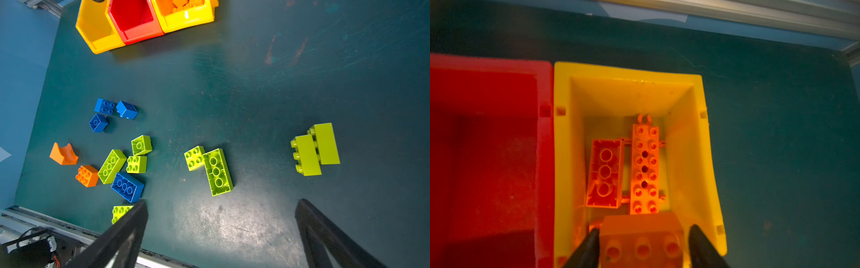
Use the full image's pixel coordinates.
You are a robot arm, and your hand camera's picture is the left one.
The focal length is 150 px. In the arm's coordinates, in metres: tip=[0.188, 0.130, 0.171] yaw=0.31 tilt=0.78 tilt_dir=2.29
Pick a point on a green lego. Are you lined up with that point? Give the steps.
Green lego: pixel (217, 171)
Spot straight below the gripper: (251, 181)
Offset right in the image ~ -0.052 m
Offset up in the image ~ 0.014 m
Image right, in the arm's axes = (cos(yaw), sin(yaw)) = (cos(0.31), sin(0.31)) = (0.952, 0.305)
Image up, in the arm's axes = (-sin(yaw), cos(yaw)) = (-0.305, 0.952)
Move = offset right * image right + offset up * image up = -0.052 * (0.952, 0.305) + 0.014 * (-0.305, 0.952) = (-0.054, -0.003) m
Target = tip + move = (0.188, 0.130) + (-0.054, -0.003) = (0.134, 0.127) m
Distance to move = sqrt((-0.054)**2 + (-0.003)**2) = 0.054 m
Lined up (within 0.02 m)? 0.054 >= 0.02, so no
